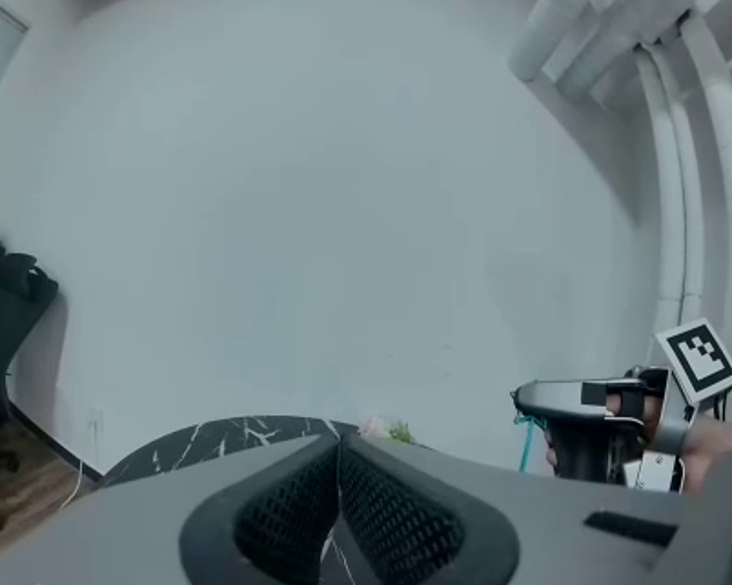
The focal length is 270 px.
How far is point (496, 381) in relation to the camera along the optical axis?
32.18 inches

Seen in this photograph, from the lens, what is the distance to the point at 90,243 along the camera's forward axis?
0.832m

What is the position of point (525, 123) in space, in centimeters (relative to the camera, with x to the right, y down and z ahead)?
(59.3, -62.1, 86.8)

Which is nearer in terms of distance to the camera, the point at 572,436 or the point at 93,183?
the point at 572,436

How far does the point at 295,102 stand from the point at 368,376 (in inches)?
38.15

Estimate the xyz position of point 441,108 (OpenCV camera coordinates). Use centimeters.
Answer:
(27.3, -64.2, 86.2)

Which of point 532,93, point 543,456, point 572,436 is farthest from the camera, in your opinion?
point 532,93

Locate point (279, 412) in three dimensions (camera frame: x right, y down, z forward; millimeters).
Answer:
(-273, 386, 807)

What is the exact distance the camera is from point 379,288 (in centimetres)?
82.7

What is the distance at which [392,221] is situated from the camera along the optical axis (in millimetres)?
838

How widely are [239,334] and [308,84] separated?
0.923 meters

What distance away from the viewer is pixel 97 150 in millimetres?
851

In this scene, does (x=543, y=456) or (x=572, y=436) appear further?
(x=543, y=456)

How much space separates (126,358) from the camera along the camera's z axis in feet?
2.667

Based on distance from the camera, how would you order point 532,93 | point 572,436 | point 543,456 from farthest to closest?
point 532,93, point 543,456, point 572,436

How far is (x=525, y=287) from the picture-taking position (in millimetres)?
836

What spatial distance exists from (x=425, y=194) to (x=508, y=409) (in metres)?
0.738

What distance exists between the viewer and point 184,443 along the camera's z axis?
0.484 m

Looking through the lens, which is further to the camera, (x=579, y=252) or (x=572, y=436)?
(x=579, y=252)

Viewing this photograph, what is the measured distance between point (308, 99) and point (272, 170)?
0.999ft

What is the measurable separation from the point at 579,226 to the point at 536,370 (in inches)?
20.73

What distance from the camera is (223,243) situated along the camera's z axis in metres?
0.833

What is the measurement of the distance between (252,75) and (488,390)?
142.2cm
